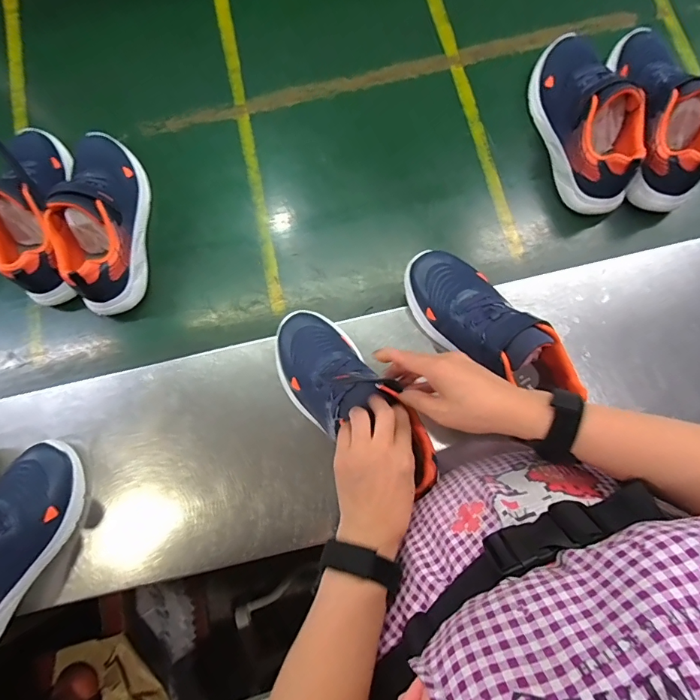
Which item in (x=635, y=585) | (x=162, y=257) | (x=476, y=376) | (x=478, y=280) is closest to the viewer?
(x=635, y=585)

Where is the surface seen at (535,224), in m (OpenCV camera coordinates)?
(0.271, -0.184, 0.624)

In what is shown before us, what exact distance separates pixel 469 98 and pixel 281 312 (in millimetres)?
451

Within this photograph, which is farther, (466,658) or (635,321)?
(635,321)

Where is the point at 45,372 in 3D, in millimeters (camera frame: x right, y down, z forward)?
(-423, 32, 592)

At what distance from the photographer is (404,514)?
36.7cm

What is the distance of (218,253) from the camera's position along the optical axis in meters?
0.638

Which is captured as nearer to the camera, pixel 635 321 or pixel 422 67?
pixel 635 321

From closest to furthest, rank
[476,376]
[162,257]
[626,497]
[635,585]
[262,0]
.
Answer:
[635,585] < [626,497] < [476,376] < [162,257] < [262,0]

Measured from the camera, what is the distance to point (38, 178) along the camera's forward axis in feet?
1.917

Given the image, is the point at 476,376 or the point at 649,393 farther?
the point at 649,393

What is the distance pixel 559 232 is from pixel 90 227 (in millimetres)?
660

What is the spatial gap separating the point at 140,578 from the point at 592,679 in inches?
20.28

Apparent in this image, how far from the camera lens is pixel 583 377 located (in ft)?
1.814

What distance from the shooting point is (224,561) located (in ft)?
1.725

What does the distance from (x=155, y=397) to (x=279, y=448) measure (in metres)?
0.174

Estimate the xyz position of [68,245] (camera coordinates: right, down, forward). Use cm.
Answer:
(-37.5, -13.9, 56.8)

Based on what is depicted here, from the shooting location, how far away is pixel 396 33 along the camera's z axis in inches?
27.41

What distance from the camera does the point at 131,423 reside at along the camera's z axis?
54.9 centimetres

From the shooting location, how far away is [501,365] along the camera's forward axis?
450mm

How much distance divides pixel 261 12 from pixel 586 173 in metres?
0.592

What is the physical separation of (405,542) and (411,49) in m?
0.733

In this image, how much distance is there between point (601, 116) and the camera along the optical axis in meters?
0.579
